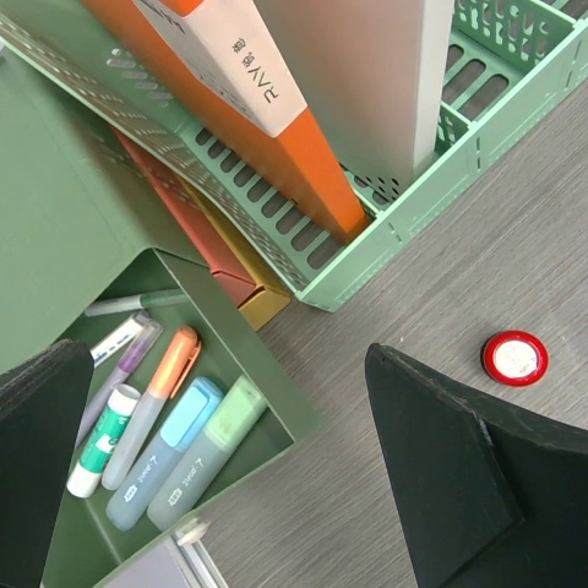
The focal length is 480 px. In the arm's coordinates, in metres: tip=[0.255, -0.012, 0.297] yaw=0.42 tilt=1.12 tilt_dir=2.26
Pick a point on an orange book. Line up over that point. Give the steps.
Orange book: pixel (210, 49)
Going straight down, the gripper lands at: (394, 372)
Error right in the picture: about -0.002 m
Error up in the picture: about 0.102 m
Picture right, in the arm's axes = (cos(yaw), sin(yaw)) = (cos(0.42), sin(0.42)) = (0.913, 0.408)
Picture up, in the arm's axes = (-sin(yaw), cos(yaw)) = (-0.408, 0.913)
Move = error right * picture right + error up * picture up = -0.002 * (0.913, 0.408) + 0.102 * (-0.408, 0.913) = (-0.043, 0.092) m
Goal = tip + move = (0.255, -0.012) + (-0.043, 0.092) = (0.212, 0.080) m
Distance to move = sqrt((-0.043)^2 + 0.092^2) = 0.102 m
Lined up before the move (within 0.02 m)? 0.102 >= 0.02, so no
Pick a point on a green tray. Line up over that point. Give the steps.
Green tray: pixel (25, 219)
Going straight down, the gripper lands at: (394, 372)
Error right in the picture: about -0.178 m
Error up in the picture: about 0.092 m
Picture right, in the arm's axes = (cos(yaw), sin(yaw)) = (cos(0.42), sin(0.42)) = (0.913, 0.408)
Picture up, in the arm's axes = (-sin(yaw), cos(yaw)) = (-0.408, 0.913)
Move = error right * picture right + error up * picture up = -0.178 * (0.913, 0.408) + 0.092 * (-0.408, 0.913) = (-0.200, 0.011) m
Goal = tip + move = (0.255, -0.012) + (-0.200, 0.011) = (0.055, -0.001) m
Distance to move = sqrt((-0.200)^2 + 0.011^2) = 0.200 m
Lined up before the move (within 0.02 m)? 0.200 >= 0.02, so no
